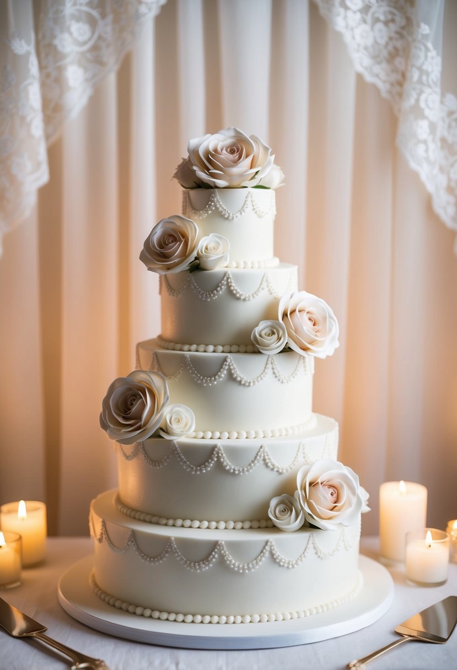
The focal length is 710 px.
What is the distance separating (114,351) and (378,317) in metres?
0.96

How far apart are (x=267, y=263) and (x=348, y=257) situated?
76 centimetres

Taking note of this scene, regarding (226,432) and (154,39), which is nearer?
(226,432)

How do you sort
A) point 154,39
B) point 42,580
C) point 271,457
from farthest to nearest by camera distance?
point 154,39 → point 42,580 → point 271,457

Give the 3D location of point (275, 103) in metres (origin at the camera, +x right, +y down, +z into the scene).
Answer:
(0.17, -0.82, 2.51)

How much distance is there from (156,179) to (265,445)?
3.99ft

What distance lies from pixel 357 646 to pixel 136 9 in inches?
79.2

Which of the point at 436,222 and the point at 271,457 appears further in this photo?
the point at 436,222

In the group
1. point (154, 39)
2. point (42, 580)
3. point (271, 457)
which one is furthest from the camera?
point (154, 39)

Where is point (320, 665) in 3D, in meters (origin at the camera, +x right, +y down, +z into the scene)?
(0.21, 0.74, 1.59)

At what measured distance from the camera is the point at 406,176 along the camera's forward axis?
2.55 meters

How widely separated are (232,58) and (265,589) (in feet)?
5.61

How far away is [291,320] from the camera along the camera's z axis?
1761 millimetres

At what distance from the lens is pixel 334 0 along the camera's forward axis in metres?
2.38

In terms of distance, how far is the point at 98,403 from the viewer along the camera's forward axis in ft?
8.37

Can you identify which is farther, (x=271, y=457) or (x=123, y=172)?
(x=123, y=172)

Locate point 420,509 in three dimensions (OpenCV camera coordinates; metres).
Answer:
(0.60, 0.54, 2.22)

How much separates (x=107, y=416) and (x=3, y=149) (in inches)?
43.0

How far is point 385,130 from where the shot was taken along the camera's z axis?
2.53 m

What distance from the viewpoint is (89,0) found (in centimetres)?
234

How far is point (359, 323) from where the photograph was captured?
2609 millimetres

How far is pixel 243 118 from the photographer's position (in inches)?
96.3

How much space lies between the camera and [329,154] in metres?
2.52
